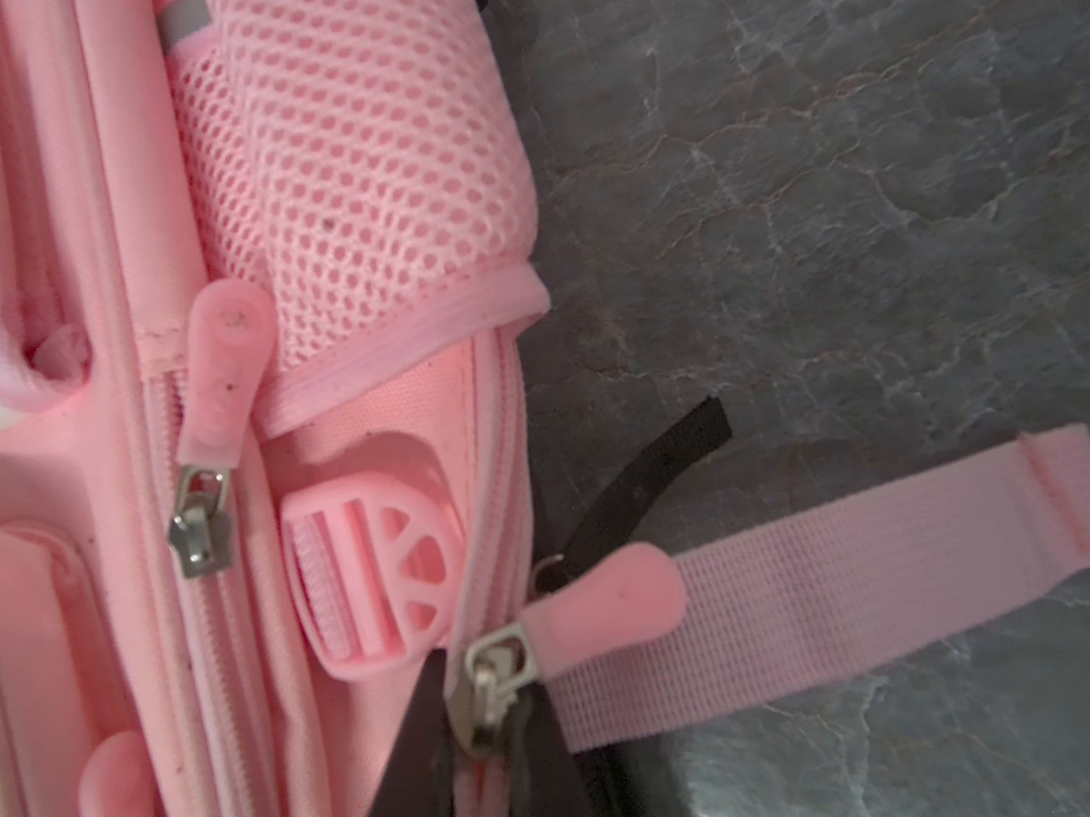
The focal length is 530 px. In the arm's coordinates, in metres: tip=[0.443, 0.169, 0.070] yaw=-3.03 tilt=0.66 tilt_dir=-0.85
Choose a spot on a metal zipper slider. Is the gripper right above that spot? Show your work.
Metal zipper slider: at (488, 687)
Going straight down, the gripper lands at: (561, 591)
Gap right in the picture ~ 0.009 m (measured in the arm's xy plane; from this camera angle, the point appears left of the landing spot)
Gap up in the picture ~ 0.006 m (measured in the arm's xy plane; from this camera angle, the point appears below the landing spot)
Picture right, in the arm's axes = (cos(yaw), sin(yaw)) = (cos(-3.03), sin(-3.03)) = (-0.994, -0.111)
Picture up, in the arm's axes = (-sin(yaw), cos(yaw)) = (0.111, -0.994)
Move = gap right * picture right + gap up * picture up = 0.009 * (-0.994, -0.111) + 0.006 * (0.111, -0.994) = (-0.008, -0.007) m
Target = tip + move = (0.443, 0.169) + (-0.008, -0.007) = (0.435, 0.162) m
Distance to move = sqrt((-0.008)**2 + (-0.007)**2) = 0.011 m
Lined up (within 0.02 m)? 0.011 < 0.02, so yes
